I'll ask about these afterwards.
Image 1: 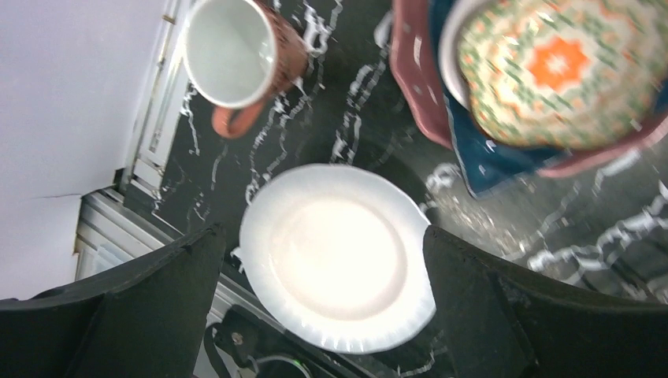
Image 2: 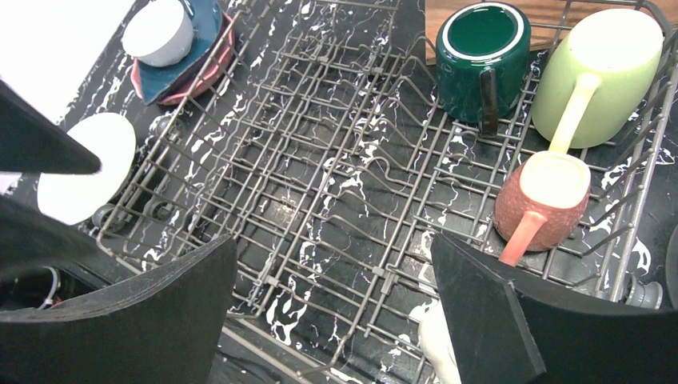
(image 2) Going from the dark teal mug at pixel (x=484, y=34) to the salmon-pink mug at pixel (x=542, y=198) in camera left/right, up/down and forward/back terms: 1 cm to the right, 15 cm down and 7 cm back.
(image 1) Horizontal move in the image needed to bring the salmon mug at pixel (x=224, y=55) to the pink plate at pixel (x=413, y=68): right.
